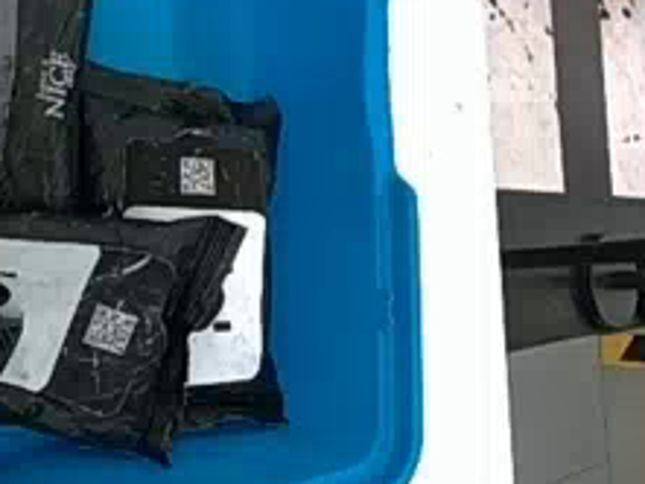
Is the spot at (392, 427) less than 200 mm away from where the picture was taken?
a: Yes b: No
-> b
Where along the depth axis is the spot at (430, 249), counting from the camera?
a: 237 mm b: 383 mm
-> b
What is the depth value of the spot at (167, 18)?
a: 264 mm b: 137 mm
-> a
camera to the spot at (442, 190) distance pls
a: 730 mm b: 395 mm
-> b
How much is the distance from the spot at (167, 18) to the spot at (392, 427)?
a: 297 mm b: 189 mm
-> b
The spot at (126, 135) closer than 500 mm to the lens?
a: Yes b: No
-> a
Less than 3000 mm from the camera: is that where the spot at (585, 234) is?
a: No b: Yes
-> b
